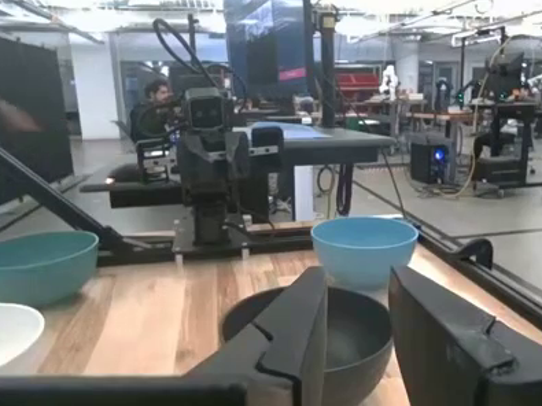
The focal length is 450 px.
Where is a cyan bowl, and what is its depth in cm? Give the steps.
Position in the image: (347, 253)
Opposite edges: (316, 253), (412, 253)
Span in the image = 412 − 316 = 96 px
True span ≈ 12.6 cm
Depth = focal length × true span / span in the image = 450 × 12.6 / 96 = 59.1 cm
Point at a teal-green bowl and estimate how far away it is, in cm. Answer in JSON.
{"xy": [33, 269], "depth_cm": 52.2}
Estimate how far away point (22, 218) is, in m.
3.868
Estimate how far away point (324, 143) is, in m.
1.138
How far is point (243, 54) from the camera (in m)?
1.301
